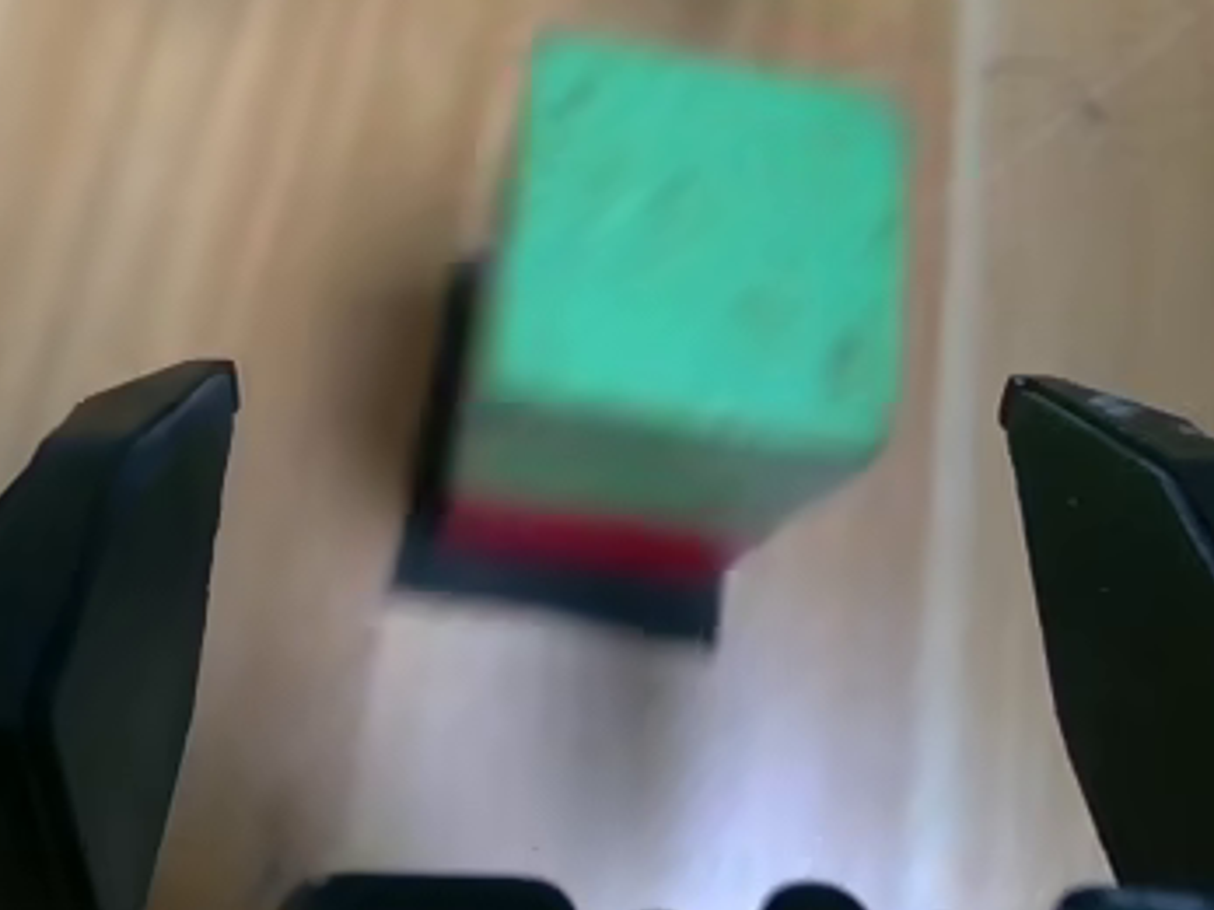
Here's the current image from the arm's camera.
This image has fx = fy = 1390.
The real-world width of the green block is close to 1.7 inches.
